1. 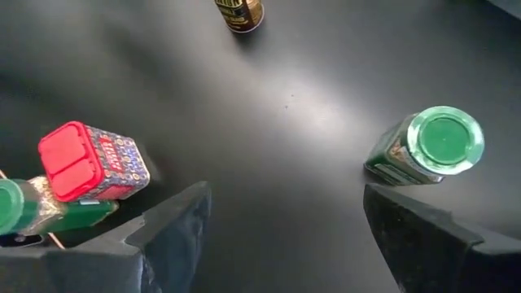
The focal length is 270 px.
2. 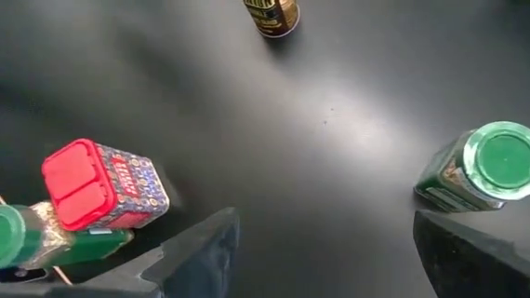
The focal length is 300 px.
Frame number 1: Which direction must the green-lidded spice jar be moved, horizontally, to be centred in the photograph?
Left.
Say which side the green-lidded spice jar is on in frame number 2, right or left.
Right.
